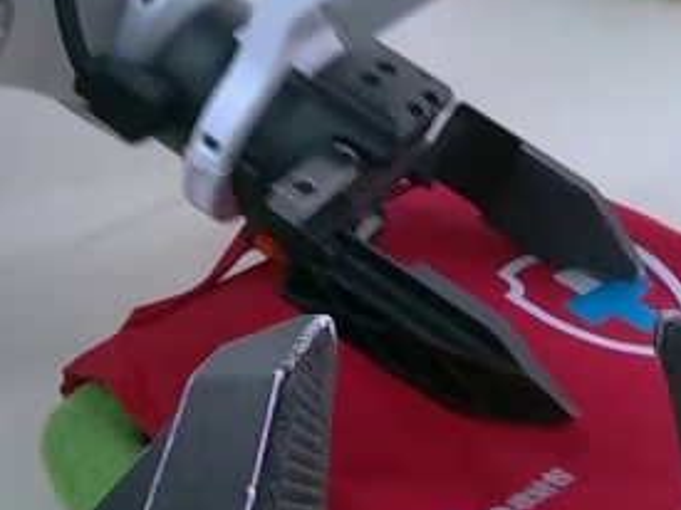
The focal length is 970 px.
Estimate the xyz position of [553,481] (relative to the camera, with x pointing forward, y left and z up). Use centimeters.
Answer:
(24.3, -5.5, -5.9)

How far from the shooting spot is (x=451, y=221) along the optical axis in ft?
1.05

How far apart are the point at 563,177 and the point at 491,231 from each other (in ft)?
0.11

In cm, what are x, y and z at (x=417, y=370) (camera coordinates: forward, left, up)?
(25.8, -2.1, -3.1)

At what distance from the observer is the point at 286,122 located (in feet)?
0.85

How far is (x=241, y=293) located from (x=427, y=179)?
7.1 cm

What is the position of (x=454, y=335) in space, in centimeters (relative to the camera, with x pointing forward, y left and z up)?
(24.6, -2.9, -2.1)

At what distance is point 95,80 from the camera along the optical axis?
28.0cm

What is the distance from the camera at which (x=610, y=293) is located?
29.6 cm

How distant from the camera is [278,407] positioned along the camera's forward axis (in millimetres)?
76

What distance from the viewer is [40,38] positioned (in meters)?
0.28

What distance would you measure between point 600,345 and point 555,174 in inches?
2.19

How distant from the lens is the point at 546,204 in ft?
0.99

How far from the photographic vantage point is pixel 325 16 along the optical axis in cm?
25.1

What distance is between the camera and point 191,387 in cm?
7.9
